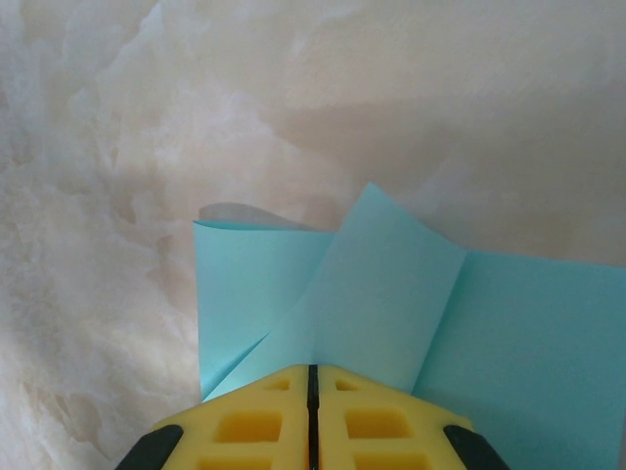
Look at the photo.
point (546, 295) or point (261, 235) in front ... Point (546, 295)
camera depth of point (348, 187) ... 0.08 m
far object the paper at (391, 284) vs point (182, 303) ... Point (182, 303)
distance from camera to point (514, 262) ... 0.07 m
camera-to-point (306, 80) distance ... 0.08 m
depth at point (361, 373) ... 0.09 m
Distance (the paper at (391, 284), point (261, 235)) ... 0.03 m
